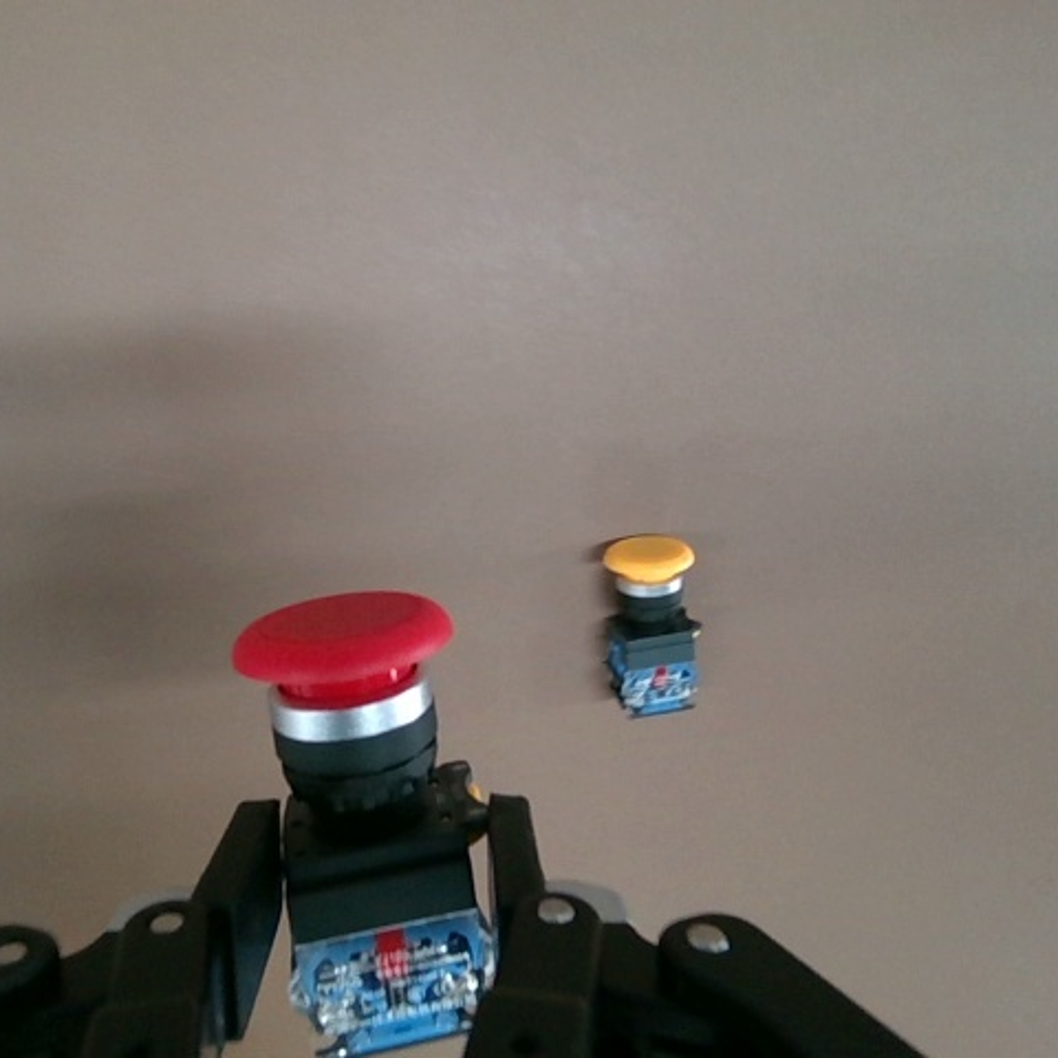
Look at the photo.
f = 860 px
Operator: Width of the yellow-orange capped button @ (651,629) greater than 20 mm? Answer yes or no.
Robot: yes
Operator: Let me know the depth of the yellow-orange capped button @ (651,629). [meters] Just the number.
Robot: 0.381
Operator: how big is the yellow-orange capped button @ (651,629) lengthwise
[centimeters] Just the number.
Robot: 8.1
